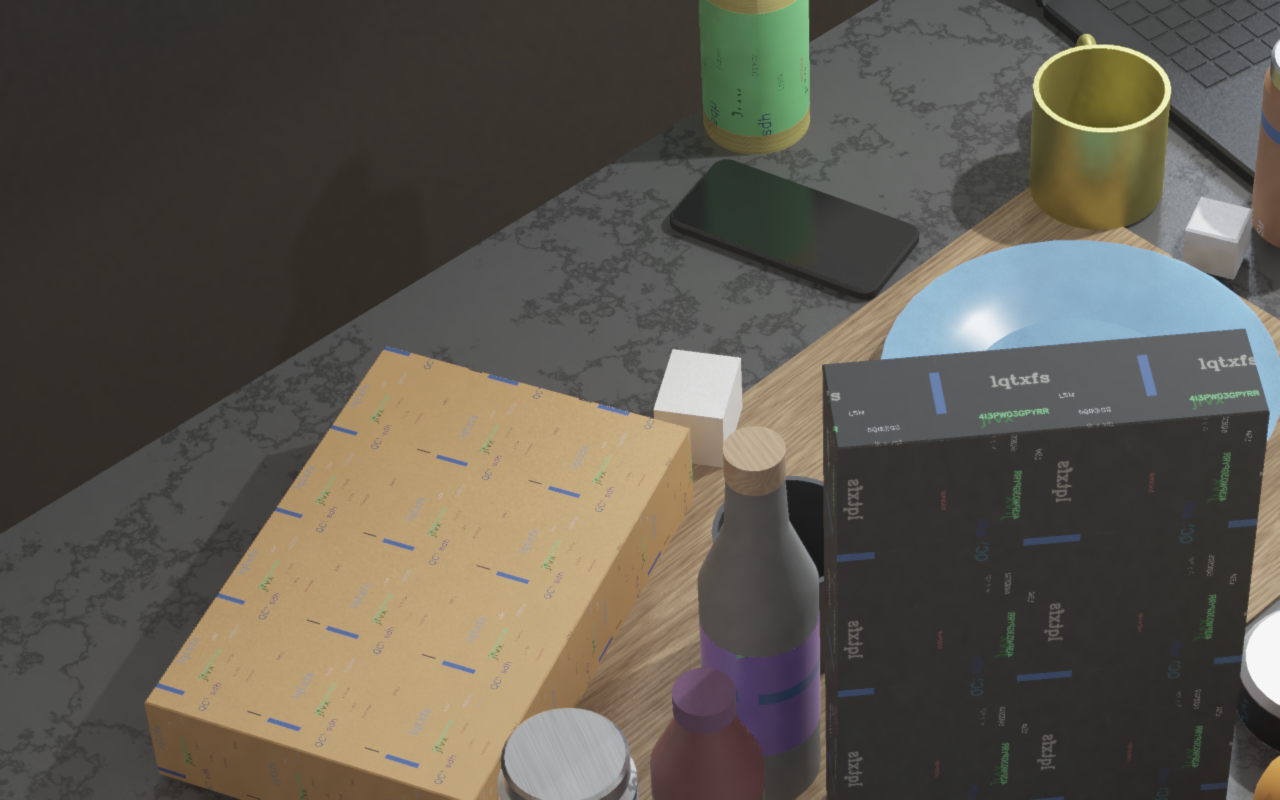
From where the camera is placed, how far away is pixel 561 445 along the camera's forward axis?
196.6cm

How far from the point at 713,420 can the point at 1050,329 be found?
0.728 feet

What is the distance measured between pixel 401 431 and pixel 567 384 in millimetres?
142

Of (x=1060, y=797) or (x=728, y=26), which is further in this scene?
(x=728, y=26)

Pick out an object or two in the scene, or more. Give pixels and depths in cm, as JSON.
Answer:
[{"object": "block", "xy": [702, 401], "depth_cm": 201.3}]

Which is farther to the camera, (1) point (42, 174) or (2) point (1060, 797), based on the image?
(1) point (42, 174)

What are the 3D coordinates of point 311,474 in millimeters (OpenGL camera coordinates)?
(-178, -40, -1958)

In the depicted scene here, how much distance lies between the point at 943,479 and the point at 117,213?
2.388 ft

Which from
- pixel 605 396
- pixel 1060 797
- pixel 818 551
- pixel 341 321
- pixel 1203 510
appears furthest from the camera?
pixel 341 321

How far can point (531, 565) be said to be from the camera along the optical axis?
6.244ft

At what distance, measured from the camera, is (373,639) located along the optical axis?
1.871 metres

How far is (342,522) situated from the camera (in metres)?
1.931

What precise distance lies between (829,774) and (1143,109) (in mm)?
547

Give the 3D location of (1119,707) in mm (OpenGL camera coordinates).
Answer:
(232, -149, -1744)

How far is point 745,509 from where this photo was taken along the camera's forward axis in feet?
5.658

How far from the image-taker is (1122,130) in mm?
2104

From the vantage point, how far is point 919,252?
215.4 cm

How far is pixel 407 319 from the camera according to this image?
2132mm
